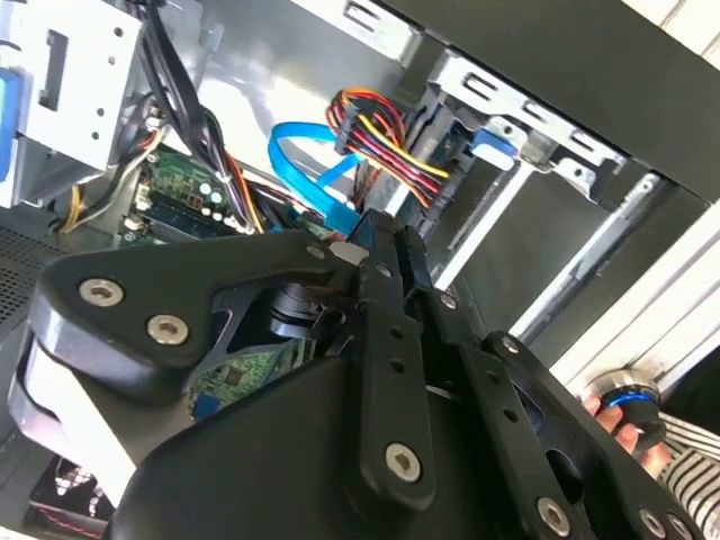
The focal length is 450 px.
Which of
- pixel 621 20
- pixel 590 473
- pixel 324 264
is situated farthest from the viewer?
pixel 621 20

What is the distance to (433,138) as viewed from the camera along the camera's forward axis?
189 millimetres

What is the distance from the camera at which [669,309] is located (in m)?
0.41

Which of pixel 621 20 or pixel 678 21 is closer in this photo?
pixel 621 20

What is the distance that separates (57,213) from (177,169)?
0.12 meters

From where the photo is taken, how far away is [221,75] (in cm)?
31.3

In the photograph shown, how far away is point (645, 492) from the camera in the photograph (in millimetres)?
88

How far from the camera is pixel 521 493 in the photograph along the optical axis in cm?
6.9

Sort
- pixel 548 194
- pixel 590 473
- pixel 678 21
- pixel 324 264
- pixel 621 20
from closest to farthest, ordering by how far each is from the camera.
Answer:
pixel 590 473 < pixel 324 264 < pixel 621 20 < pixel 548 194 < pixel 678 21

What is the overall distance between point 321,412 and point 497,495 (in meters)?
0.03

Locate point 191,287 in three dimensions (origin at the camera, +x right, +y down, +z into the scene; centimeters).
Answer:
(-3.2, 0.4, 8.5)

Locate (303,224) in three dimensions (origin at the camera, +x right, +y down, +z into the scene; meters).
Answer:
(-0.037, -0.029, 0.304)

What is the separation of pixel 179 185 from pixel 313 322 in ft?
0.87

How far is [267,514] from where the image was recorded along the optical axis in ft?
0.19

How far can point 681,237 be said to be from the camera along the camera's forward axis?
7.01 inches

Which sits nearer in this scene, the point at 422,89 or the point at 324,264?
the point at 324,264

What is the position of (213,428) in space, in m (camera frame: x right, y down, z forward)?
(-0.021, 0.024, 0.065)

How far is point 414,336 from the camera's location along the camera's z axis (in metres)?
0.10

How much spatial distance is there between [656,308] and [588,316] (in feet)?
0.89

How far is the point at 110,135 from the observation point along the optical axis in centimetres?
17.2

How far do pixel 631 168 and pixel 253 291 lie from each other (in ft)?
0.50

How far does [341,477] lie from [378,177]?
208 mm

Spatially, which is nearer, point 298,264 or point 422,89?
point 298,264
